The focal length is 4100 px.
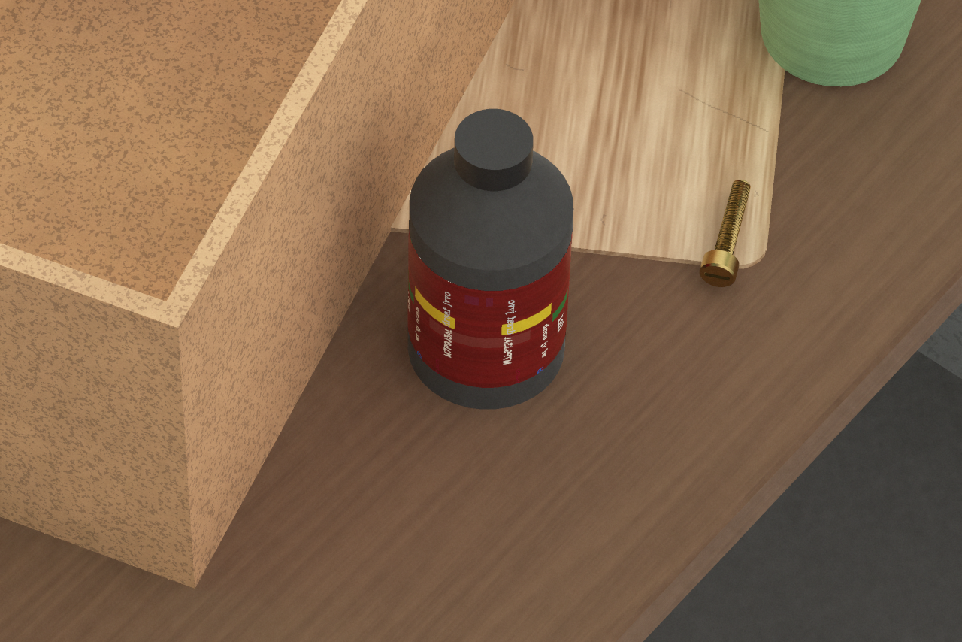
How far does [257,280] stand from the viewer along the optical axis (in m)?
1.532

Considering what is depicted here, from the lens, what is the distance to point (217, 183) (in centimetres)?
170.7

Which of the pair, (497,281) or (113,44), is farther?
(113,44)

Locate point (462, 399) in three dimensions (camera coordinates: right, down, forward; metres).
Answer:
(-0.007, 0.031, 1.642)

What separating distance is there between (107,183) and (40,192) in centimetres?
2.8

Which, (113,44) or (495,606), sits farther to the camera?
(113,44)

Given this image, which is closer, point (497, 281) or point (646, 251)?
point (497, 281)

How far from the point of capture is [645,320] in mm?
1673

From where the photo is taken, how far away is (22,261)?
4.827 ft

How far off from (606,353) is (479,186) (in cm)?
13.3

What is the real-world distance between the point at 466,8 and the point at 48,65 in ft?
0.608

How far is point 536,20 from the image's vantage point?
1.765 m

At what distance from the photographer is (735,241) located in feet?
5.527

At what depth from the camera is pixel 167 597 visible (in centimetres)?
158.9

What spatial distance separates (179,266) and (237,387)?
0.138 meters

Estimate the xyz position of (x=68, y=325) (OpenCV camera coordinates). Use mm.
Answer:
(-149, 2, 1483)

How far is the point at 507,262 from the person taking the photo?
61.85 inches
